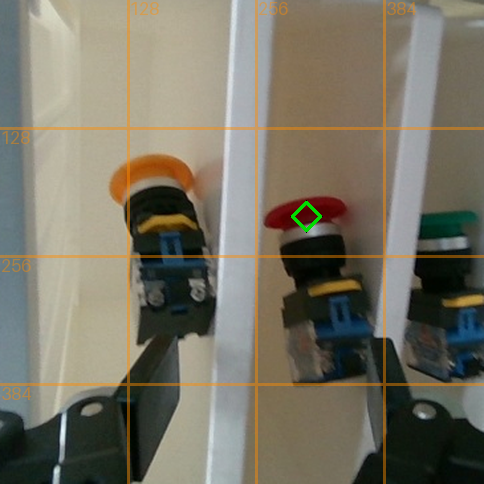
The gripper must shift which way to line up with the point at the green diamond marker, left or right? Confirmed: right.
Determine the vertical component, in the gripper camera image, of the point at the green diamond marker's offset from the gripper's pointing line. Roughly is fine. Roughly 42 mm up.
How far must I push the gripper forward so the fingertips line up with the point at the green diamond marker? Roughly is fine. 66 mm along the approach axis.
